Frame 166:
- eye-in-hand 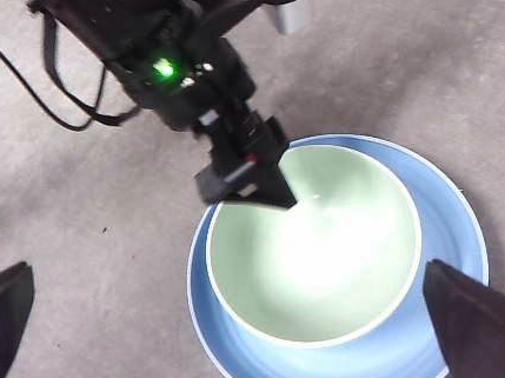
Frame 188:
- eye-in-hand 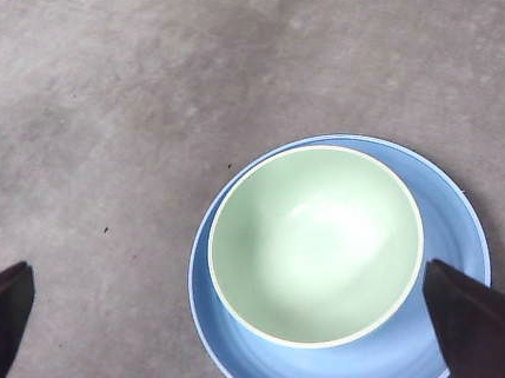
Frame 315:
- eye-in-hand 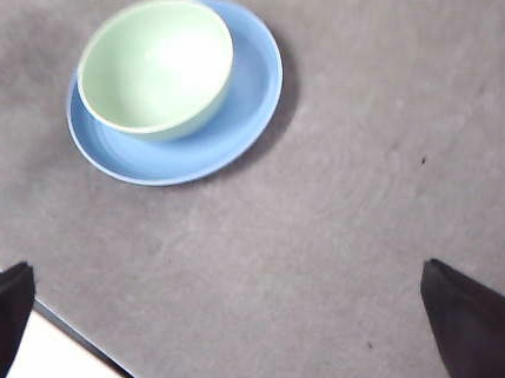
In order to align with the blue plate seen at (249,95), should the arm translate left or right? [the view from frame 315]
Right
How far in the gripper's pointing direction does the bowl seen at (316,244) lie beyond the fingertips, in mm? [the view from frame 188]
233 millimeters
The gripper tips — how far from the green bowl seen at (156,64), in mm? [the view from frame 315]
394 millimeters
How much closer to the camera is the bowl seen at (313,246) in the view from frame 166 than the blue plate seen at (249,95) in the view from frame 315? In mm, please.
82 millimeters
